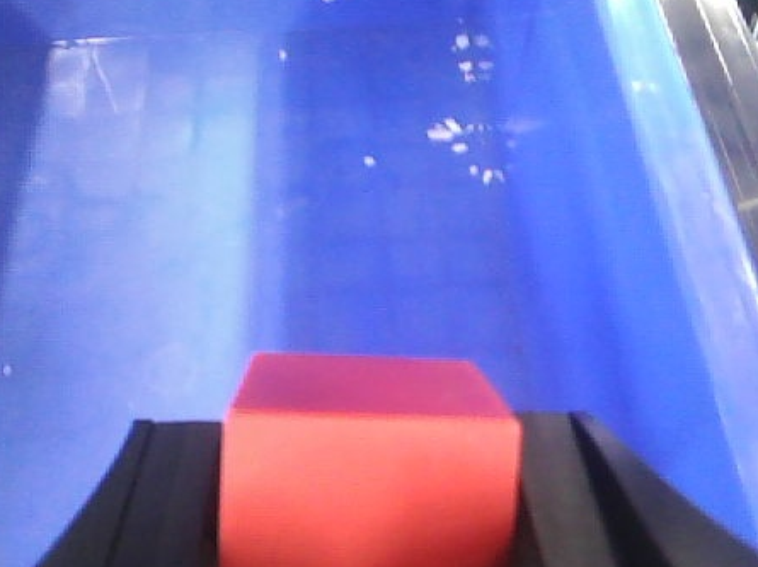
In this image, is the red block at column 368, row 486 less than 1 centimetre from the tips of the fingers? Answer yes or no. no
